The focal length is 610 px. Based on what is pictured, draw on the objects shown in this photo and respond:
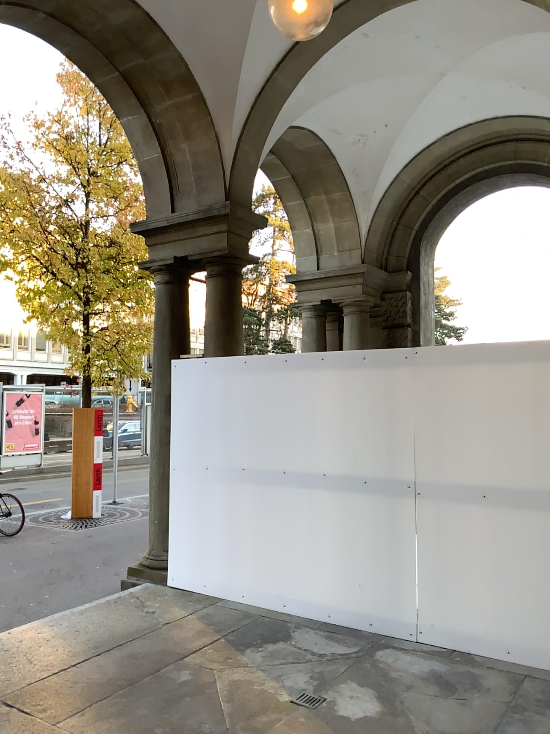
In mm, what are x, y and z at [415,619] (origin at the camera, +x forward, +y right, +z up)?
(4320, 1005, -1848)

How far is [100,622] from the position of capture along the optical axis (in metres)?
4.63

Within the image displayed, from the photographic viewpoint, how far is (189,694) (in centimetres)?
347

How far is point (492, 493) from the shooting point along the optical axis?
162 inches

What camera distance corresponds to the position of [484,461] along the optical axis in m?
4.16

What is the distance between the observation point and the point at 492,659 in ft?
13.0

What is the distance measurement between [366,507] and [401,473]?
390mm

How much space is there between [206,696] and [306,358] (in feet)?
8.31

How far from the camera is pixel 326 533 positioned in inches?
188

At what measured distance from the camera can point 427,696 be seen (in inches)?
136

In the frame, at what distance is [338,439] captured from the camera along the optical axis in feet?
15.7

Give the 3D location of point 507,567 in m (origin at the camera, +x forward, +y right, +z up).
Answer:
(4.01, 1.54, -1.38)

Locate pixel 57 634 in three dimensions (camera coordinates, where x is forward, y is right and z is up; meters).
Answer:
(4.42, -1.57, -2.00)

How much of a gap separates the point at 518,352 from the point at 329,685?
7.95ft

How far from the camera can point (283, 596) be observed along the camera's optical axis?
4887mm
